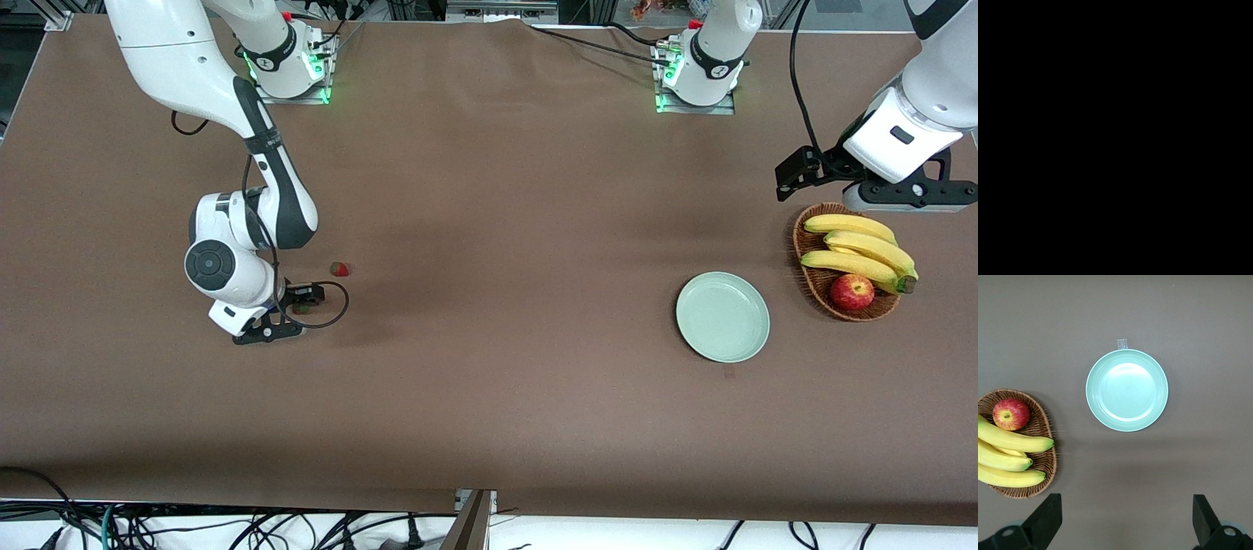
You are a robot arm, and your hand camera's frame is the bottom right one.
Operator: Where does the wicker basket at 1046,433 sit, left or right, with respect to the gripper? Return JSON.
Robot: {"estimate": "left"}
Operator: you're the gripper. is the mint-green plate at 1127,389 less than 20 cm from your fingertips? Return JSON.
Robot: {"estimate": false}
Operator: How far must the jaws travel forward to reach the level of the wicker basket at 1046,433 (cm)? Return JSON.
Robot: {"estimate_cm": 38.7}
